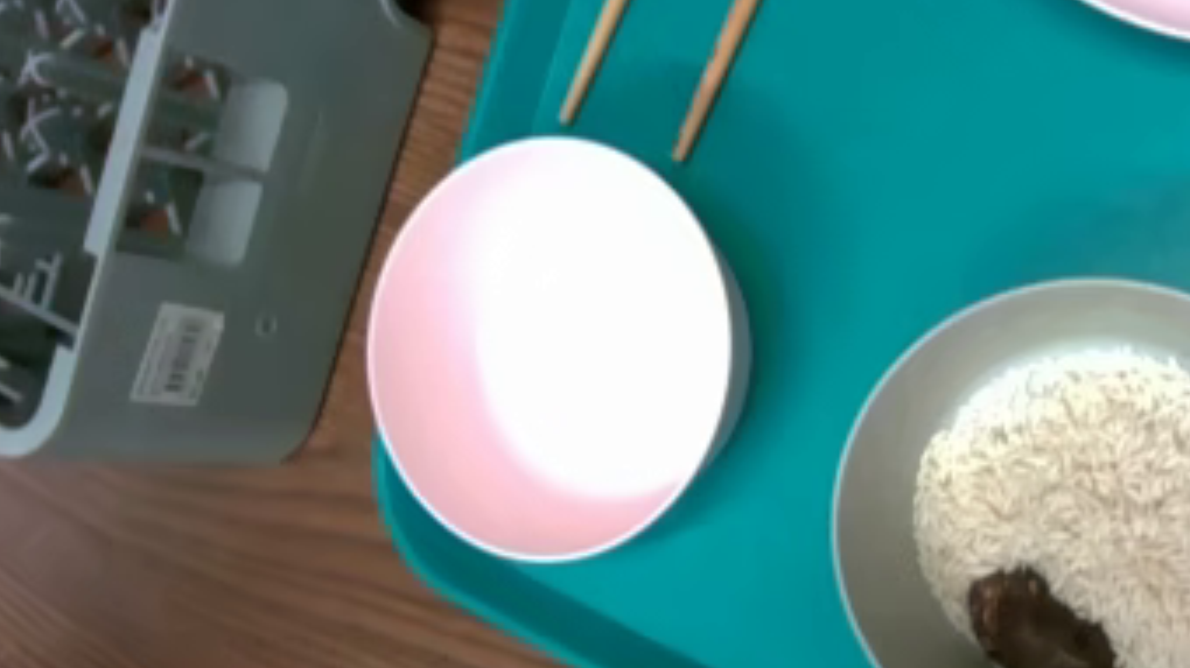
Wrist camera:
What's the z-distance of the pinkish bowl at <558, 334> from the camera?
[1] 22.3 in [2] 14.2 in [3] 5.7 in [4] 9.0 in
[2]
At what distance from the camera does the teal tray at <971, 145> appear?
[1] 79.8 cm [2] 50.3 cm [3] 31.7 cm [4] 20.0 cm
[3]
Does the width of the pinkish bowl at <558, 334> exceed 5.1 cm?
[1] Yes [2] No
[1]
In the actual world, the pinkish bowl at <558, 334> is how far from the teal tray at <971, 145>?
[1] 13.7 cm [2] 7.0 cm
[1]
